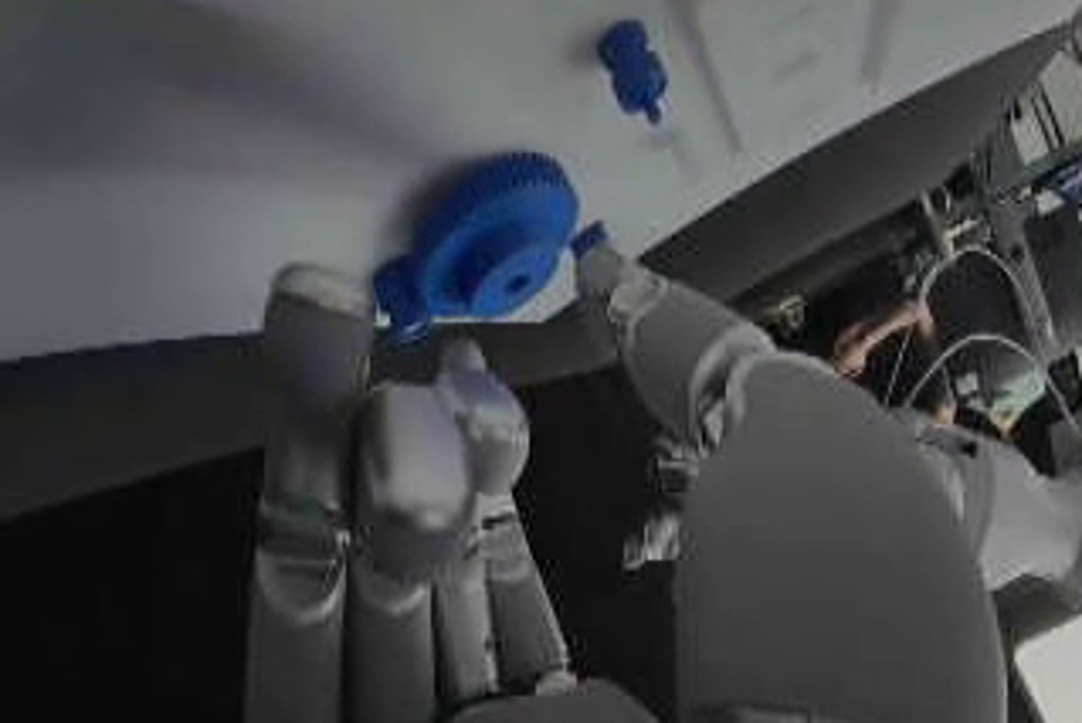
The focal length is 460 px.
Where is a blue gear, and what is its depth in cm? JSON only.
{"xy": [503, 229], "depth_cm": 13.5}
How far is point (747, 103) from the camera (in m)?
0.14
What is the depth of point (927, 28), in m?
0.12
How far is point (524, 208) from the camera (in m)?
0.13
